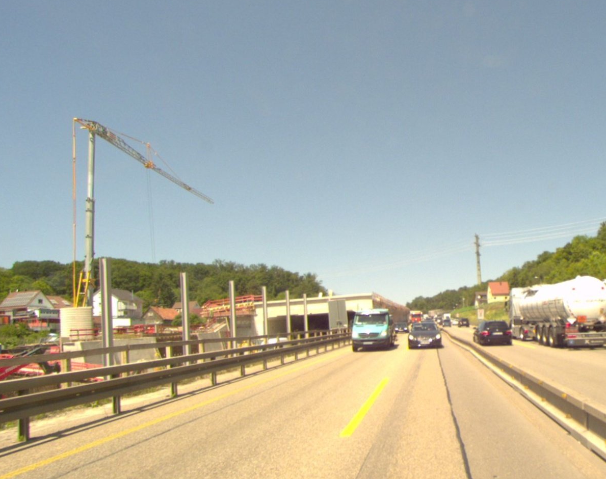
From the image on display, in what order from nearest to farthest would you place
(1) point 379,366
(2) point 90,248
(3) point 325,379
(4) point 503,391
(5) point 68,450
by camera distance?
(5) point 68,450 → (4) point 503,391 → (3) point 325,379 → (1) point 379,366 → (2) point 90,248

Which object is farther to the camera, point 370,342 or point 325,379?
point 370,342

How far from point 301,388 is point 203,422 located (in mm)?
3935

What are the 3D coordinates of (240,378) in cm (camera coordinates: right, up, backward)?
(-189, -448, -1550)

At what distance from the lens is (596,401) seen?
733 centimetres

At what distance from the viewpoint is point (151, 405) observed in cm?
1120

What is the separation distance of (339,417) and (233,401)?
3523mm

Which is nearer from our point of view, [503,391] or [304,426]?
[304,426]

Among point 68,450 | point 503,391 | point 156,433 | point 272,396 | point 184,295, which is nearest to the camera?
point 68,450

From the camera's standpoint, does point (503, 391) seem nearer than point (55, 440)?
No

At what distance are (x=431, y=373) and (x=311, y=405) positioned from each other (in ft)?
17.8

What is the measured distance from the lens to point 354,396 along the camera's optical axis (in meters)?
9.98

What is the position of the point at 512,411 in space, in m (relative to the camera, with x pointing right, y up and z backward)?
(3.56, -2.91, -7.08)

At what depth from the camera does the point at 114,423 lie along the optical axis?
30.3 feet

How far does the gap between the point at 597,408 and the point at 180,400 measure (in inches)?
362

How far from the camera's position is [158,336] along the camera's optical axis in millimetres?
61905

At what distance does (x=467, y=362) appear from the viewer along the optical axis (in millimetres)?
15905

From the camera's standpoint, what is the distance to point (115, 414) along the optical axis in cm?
948

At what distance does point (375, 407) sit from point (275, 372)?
8377 millimetres

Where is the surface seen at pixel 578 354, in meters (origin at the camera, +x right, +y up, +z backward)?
(11.11, -4.50, -16.38)

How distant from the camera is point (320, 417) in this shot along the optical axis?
8.16m

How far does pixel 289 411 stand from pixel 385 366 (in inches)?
325

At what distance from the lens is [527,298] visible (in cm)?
2638
